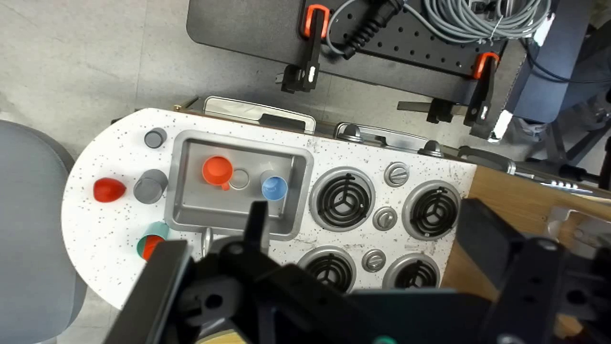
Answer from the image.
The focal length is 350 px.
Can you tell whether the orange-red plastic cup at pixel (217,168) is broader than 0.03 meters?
Yes.
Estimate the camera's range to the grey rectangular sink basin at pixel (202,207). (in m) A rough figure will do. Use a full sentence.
The scene depth at the grey rectangular sink basin at pixel (202,207) is 0.69 meters.
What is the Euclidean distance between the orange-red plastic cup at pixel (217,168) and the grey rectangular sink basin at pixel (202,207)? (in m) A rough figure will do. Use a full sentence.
The direct distance between the orange-red plastic cup at pixel (217,168) and the grey rectangular sink basin at pixel (202,207) works out to 0.10 meters.
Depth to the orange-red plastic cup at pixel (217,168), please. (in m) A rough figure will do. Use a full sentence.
The orange-red plastic cup at pixel (217,168) has a depth from the camera of 0.64 meters.
